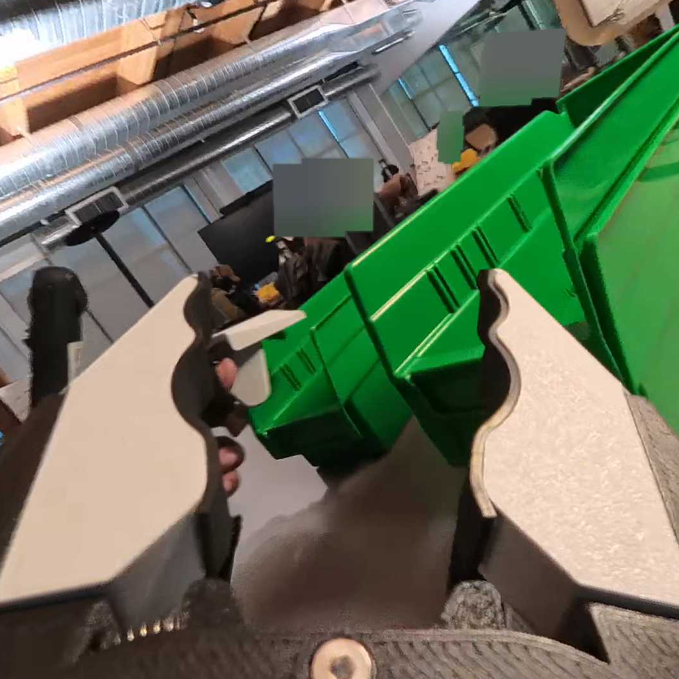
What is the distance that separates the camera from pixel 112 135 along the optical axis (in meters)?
4.75

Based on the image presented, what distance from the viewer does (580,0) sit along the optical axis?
1.955 feet

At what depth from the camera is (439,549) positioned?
23.8cm

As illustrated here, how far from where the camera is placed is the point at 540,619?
0.223 feet

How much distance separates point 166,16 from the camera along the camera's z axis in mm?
4305

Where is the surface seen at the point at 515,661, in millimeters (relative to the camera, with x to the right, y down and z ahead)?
(18, 32, 53)

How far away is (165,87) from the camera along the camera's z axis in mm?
4838

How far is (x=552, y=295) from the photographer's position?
280 mm

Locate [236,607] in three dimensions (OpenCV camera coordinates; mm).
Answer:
(-12, 31, 61)

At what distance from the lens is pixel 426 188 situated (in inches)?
130.48

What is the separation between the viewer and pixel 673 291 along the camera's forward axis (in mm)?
195

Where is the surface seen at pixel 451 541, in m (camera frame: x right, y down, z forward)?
(0.051, 0.091, 0.237)
